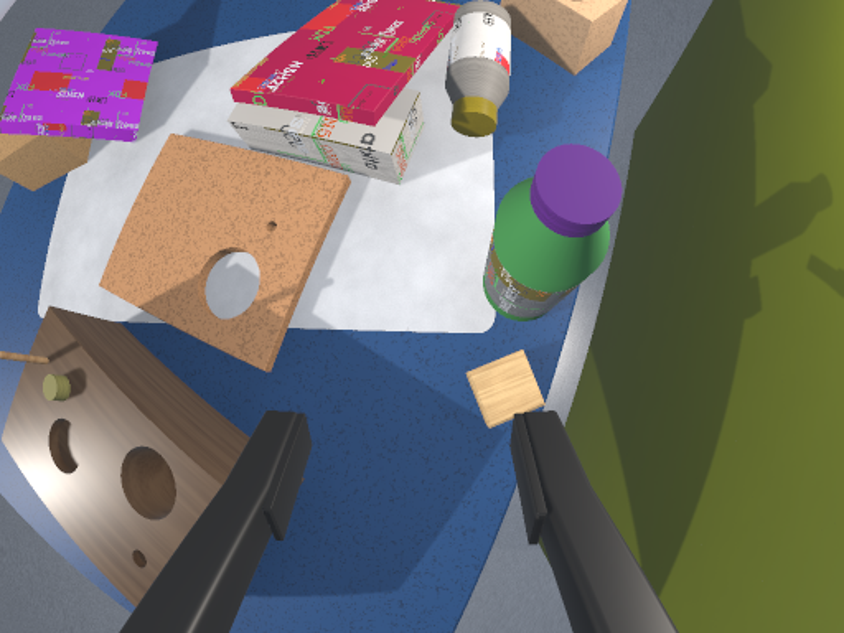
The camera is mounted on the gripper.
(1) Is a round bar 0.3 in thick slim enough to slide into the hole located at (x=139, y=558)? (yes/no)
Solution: Yes
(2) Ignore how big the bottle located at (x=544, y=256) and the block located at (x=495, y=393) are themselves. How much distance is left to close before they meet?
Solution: 0.8 in
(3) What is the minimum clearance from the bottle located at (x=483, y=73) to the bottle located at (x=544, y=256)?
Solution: 3.0 in
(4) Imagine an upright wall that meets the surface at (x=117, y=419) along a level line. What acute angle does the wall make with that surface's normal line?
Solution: 0°
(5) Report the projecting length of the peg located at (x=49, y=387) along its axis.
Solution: 0.4 in
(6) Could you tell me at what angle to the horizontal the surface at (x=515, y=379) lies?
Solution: 0°
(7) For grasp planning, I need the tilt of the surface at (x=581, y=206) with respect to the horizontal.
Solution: 0°
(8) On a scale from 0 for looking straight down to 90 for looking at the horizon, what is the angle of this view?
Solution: 10°
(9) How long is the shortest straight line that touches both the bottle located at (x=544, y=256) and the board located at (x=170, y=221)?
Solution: 4.2 in
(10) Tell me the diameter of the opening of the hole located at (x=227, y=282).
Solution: 2.0 in
